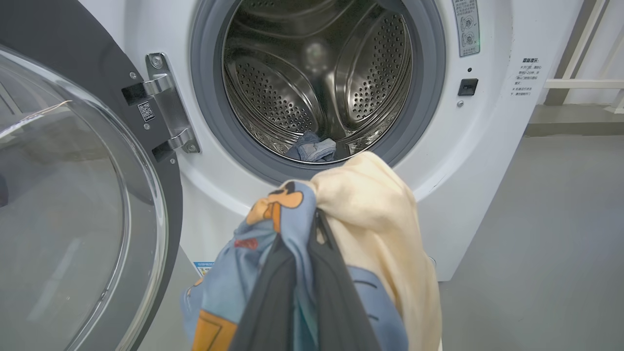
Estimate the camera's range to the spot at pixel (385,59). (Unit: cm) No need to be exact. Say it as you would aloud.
fifty-five centimetres

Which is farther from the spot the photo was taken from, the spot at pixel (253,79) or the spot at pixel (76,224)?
the spot at pixel (253,79)

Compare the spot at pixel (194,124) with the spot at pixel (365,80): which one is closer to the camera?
the spot at pixel (194,124)

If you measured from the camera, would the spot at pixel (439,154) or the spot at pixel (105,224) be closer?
the spot at pixel (105,224)

